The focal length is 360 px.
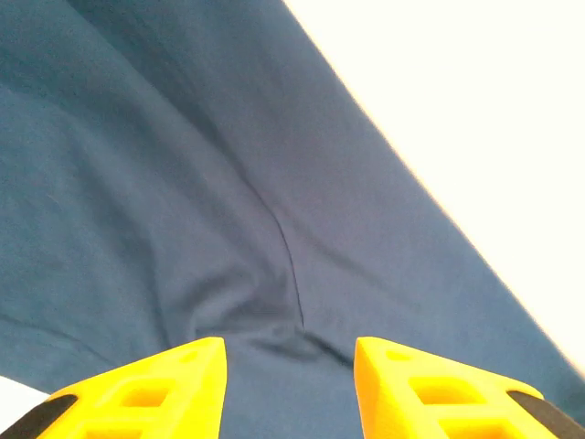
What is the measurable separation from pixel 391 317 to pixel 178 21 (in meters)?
0.213

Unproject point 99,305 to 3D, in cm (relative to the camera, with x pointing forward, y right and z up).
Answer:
(17.6, -9.3, -4.1)

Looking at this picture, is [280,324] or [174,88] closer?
[174,88]

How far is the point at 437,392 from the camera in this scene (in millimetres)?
72

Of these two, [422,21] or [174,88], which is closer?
[174,88]

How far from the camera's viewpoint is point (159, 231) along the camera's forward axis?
178 mm

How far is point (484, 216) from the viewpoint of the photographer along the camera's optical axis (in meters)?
0.252

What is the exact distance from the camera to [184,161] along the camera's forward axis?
0.175 m

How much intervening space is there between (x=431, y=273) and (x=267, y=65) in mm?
171

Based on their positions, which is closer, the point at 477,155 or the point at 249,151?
the point at 249,151

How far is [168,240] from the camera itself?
0.181 m

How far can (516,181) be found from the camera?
25.6 centimetres

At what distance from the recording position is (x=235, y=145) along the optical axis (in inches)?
7.17

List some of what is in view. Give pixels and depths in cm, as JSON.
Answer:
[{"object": "t-shirt", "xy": [182, 182], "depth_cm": 17.7}]

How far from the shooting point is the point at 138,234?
0.175 meters

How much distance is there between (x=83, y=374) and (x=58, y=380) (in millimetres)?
11

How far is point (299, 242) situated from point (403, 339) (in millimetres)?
111

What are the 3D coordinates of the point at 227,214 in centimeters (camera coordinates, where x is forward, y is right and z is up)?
(18.8, -3.1, 0.3)
